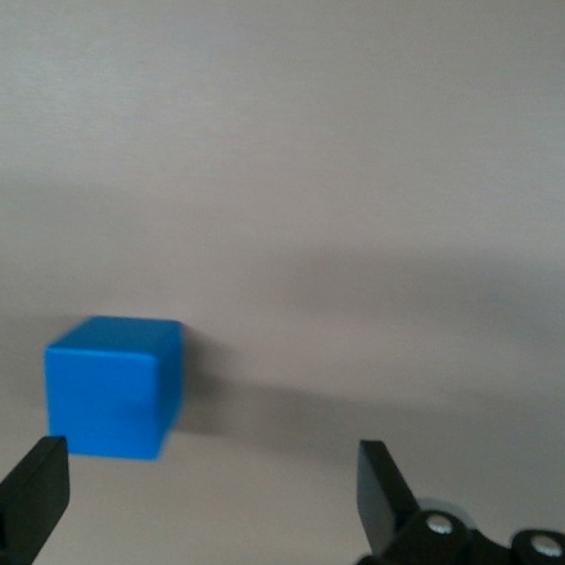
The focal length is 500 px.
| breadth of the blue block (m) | 0.066 |
